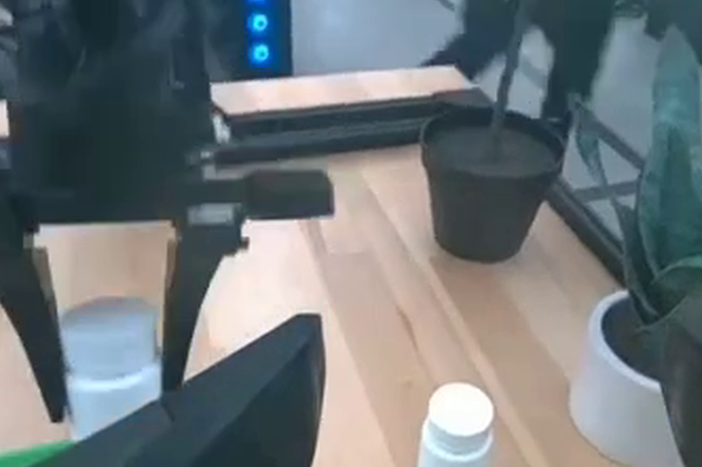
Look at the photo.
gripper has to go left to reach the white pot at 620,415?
no
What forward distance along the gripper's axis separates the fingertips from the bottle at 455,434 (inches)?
8.6 inches
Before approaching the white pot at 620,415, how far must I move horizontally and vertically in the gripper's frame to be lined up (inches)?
right 4.3 inches, down 7.7 inches
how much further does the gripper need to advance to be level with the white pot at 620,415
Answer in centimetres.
26.9 centimetres
